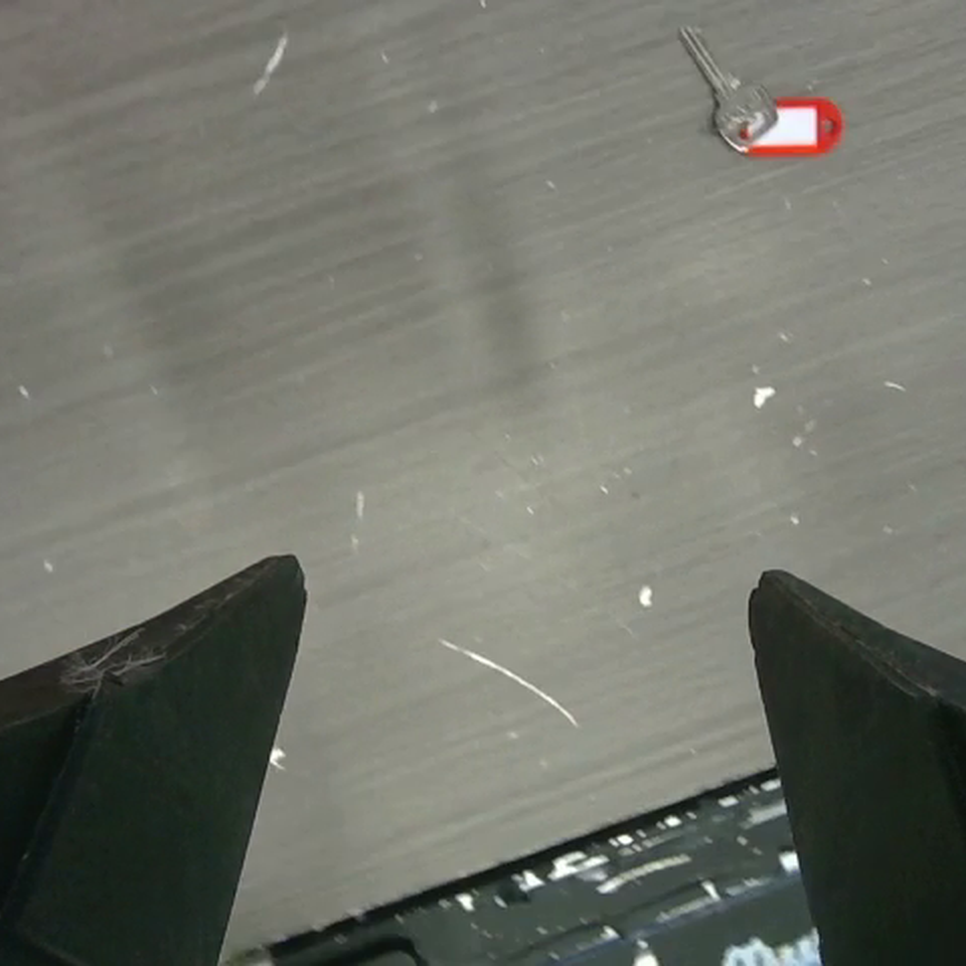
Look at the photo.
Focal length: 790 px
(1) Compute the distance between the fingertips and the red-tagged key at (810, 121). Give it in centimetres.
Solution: It's 26.9 cm.
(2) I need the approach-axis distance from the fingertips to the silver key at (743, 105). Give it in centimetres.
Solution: Approx. 24.2 cm.
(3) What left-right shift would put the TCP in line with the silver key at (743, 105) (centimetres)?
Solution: My estimate is 8.6 cm to the right.
